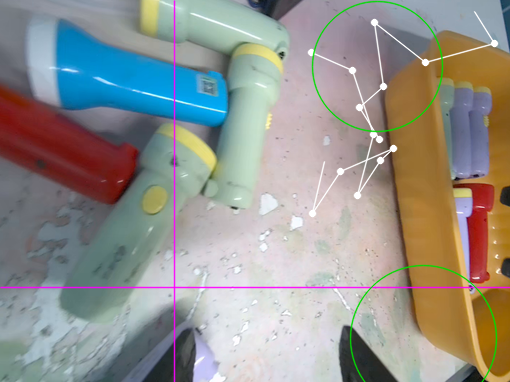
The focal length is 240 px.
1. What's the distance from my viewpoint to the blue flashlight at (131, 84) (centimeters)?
Approximately 16 cm
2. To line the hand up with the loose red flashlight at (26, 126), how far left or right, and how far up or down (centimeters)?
Left by 13 cm / up by 6 cm
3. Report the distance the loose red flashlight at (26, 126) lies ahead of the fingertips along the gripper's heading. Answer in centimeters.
Approximately 7 cm
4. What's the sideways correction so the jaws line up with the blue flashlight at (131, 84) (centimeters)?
Left by 9 cm
